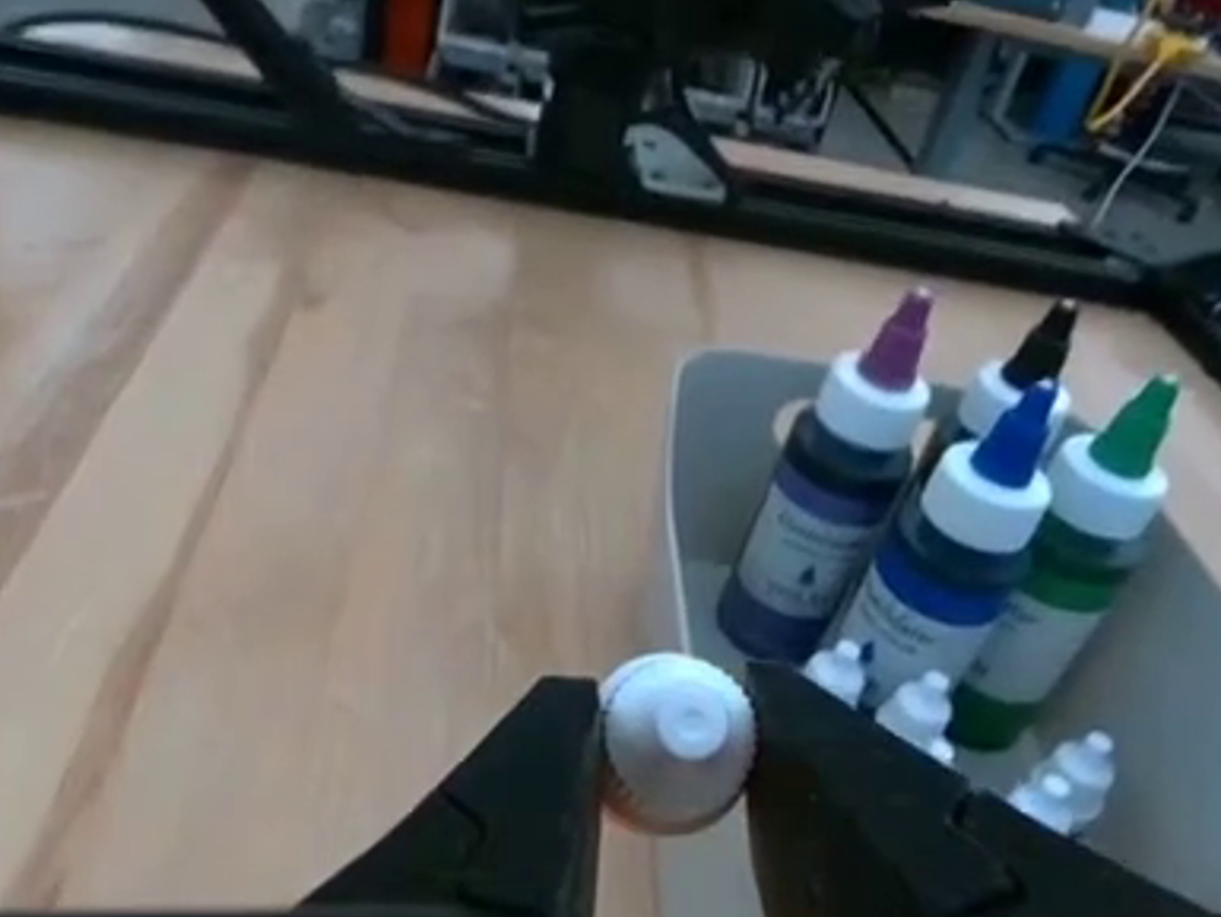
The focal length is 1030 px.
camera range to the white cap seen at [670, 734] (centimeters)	8.5
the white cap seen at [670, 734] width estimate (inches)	0.5
